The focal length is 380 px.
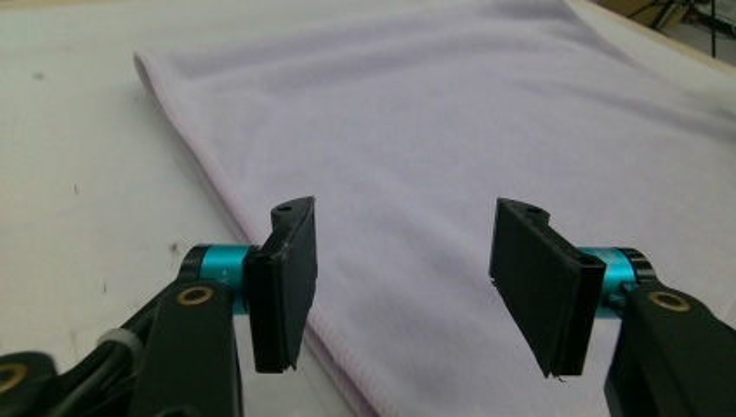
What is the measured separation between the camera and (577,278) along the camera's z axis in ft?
0.227

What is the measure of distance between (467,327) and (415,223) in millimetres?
54

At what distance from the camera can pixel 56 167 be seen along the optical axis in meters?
0.172

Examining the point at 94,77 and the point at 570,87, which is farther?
the point at 570,87

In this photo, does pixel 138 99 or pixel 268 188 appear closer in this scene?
pixel 268 188

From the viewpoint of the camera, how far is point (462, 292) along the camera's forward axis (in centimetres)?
15.9

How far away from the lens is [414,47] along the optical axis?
11.88 inches

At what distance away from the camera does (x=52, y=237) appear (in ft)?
0.488

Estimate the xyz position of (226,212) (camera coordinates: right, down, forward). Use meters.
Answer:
(-0.064, 0.002, 0.169)

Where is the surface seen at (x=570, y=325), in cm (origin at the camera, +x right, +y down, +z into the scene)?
(3.8, 2.2, 7.1)

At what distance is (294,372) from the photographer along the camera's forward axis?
128 mm

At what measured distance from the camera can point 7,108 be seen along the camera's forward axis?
0.193 meters

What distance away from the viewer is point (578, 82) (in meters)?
0.304

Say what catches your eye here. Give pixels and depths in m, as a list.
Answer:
- hem (221,197): 0.174 m

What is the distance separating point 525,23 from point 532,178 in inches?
9.42

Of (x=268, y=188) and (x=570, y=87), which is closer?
(x=268, y=188)

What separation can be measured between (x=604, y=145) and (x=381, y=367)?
0.708ft

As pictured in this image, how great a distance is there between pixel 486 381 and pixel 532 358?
22mm
